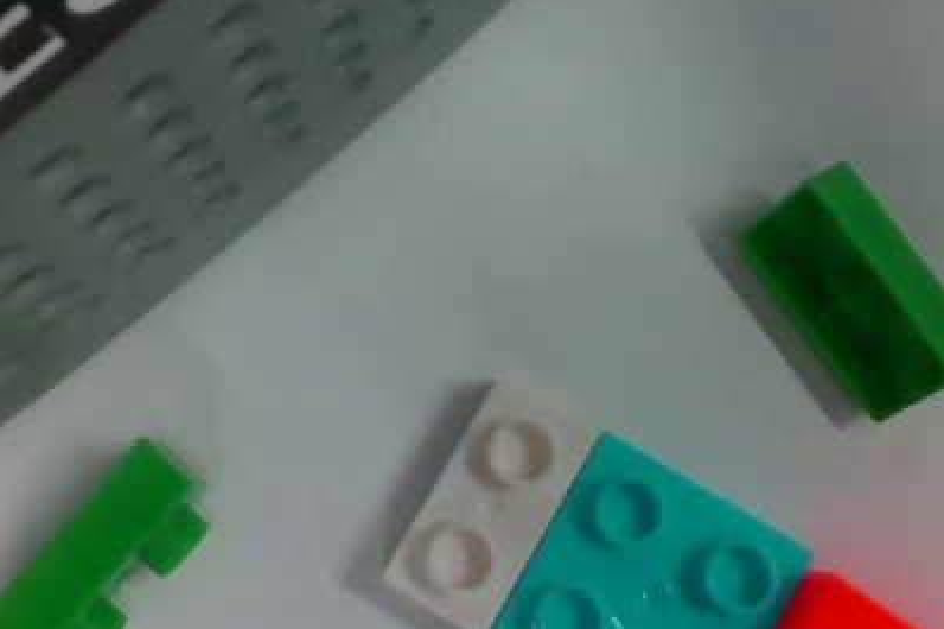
Input: Let me know the length of the small green block at <850, 278>. In metres, please.
Output: I'd say 0.030 m.
